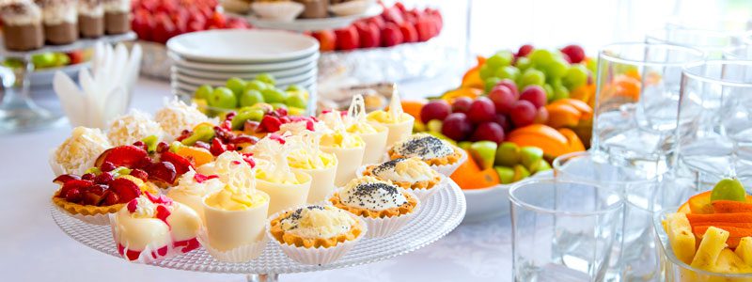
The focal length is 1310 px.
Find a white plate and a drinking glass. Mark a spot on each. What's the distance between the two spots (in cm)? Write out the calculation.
White plate: pixel (242, 46), depth ≈ 151.0 cm
Drinking glass: pixel (638, 102), depth ≈ 115.0 cm
Offset across the image ≈ 39.3 cm
Depth offset = 151.0 - 115.0 = 36.0 cm
Distance = sqrt(offset across the image^2 + depth offset^2) = sqrt(39.3^2 + 36.0^2) = 53.3 cm
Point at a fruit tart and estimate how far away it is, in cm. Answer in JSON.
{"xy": [99, 193], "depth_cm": 93.3}
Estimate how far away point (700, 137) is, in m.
1.030
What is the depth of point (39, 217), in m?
1.178
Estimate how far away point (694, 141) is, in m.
1.029
